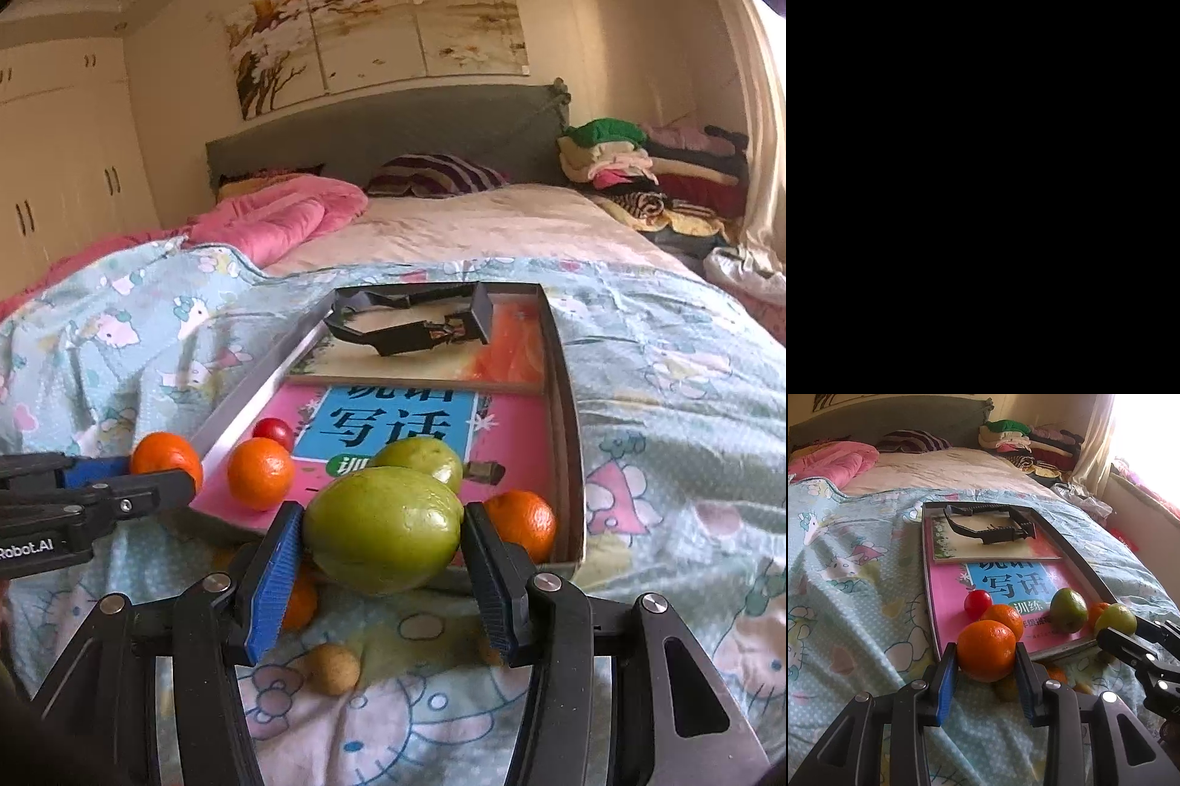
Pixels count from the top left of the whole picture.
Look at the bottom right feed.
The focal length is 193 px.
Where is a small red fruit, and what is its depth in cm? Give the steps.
Pixel: (978, 602)
Endpoints: (966, 613), (986, 592)
Size in the image = sqrt((986 - 966)**2 + (613 - 592)**2) = 29 px
Actual size ~ 2.8 cm
Distance from the camera = focal length * actual size / size in the image = 193 * 2.8 / 29 = 18.6 cm
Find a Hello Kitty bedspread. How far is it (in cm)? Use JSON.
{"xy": [832, 579], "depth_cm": 18.6}
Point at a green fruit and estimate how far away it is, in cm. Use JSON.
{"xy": [1069, 611], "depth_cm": 18.3}
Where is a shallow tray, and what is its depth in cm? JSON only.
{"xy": [1080, 563], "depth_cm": 27.3}
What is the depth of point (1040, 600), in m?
0.229
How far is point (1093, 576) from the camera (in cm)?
24.9
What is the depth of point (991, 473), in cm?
69.7
